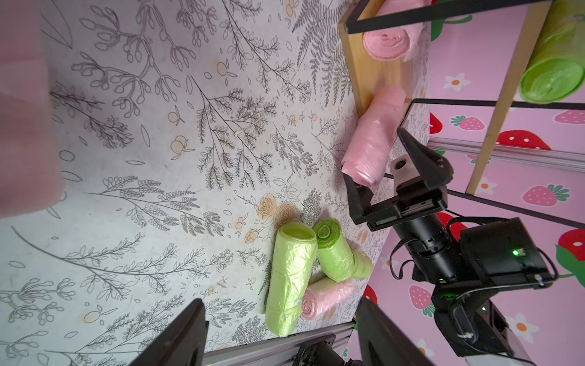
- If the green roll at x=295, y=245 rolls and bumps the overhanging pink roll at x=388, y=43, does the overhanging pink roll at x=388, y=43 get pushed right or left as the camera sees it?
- right
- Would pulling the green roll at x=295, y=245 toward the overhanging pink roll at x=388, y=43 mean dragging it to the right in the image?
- yes
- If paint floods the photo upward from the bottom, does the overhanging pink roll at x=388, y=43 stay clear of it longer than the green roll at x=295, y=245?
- yes
